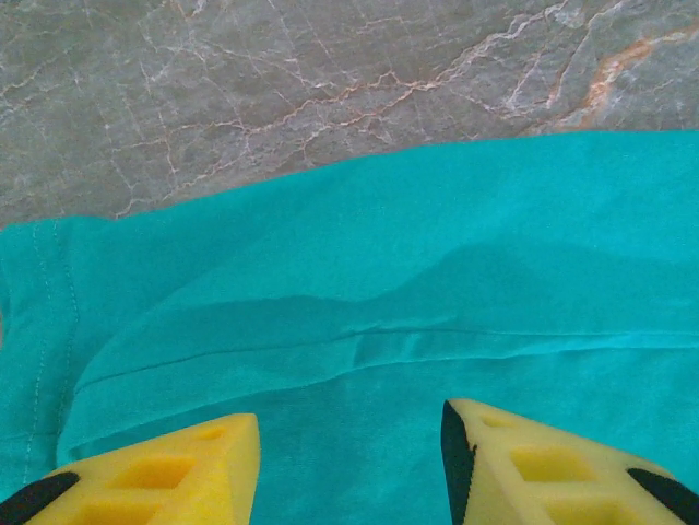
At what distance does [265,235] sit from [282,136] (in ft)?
0.118

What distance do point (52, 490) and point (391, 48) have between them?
0.150 m

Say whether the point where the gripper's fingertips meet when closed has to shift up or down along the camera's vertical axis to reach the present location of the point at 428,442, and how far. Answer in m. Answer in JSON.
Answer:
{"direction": "down", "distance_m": 0.024}

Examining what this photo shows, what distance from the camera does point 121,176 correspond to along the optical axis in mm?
146

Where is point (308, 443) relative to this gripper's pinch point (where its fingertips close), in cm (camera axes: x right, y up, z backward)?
(-1.3, -2.4, -4.6)

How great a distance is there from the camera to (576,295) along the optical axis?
0.460 feet

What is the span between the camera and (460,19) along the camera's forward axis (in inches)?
5.85

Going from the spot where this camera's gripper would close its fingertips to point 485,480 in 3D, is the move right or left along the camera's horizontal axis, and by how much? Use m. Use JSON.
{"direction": "right", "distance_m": 0.021}

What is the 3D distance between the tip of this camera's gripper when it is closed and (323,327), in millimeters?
47

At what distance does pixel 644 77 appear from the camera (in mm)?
148

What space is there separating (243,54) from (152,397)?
0.383ft

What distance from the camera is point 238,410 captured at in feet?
0.452

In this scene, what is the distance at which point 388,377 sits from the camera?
141 millimetres

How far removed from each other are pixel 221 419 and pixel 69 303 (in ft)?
0.275

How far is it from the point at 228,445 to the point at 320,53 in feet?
0.421

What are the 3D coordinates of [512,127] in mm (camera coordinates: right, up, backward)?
(58, 47, -147)

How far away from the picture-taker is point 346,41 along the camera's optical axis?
14.8cm

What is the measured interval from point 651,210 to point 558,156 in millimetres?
36

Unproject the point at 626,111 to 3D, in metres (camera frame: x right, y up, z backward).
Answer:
(0.098, 0.053, -0.148)

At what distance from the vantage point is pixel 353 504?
0.139 meters

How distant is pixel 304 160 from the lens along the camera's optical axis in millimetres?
147

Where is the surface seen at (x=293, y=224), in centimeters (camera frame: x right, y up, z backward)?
(-1.6, 1.2, -13.8)
